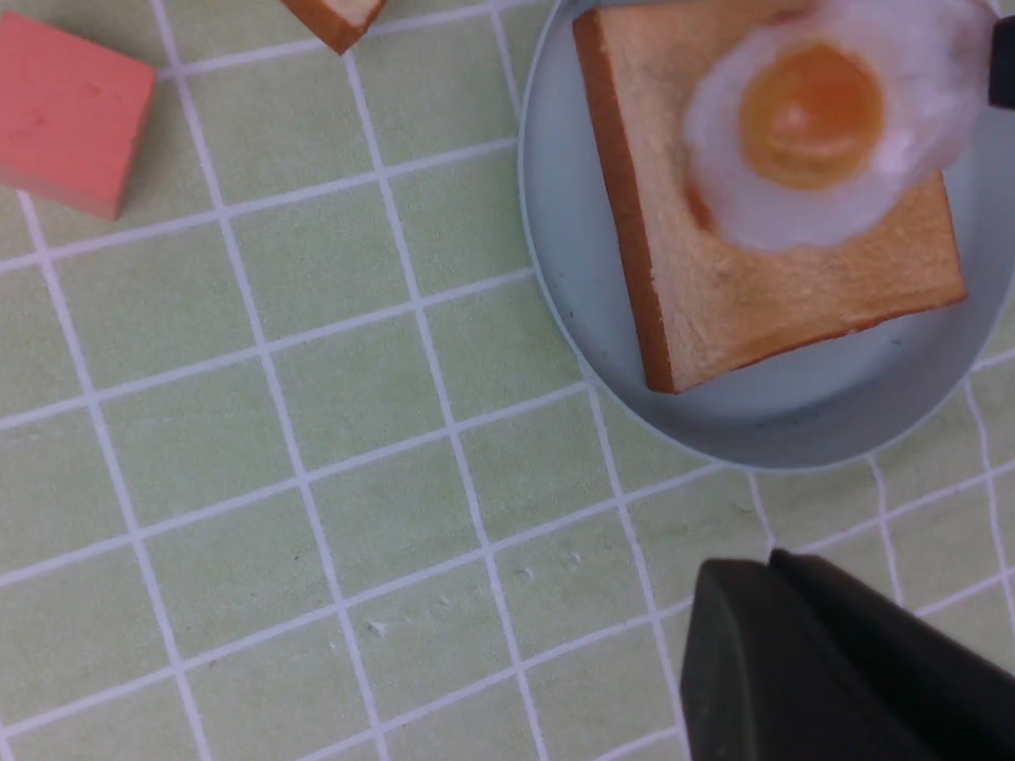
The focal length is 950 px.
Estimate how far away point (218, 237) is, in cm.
26.7
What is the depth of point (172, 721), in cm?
26.7
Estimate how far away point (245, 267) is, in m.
0.269
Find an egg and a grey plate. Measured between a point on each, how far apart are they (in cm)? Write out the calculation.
Egg: at (834, 109), depth ≈ 27.6 cm
Grey plate: at (796, 413), depth ≈ 32.1 cm
Gap across the image ≈ 8.9 cm
Depth gap = 32.1 − 27.6 = 4.5 cm
Total distance = √(gap across the image² + depth gap²) = √(8.9² + 4.5²) = 10.0 cm
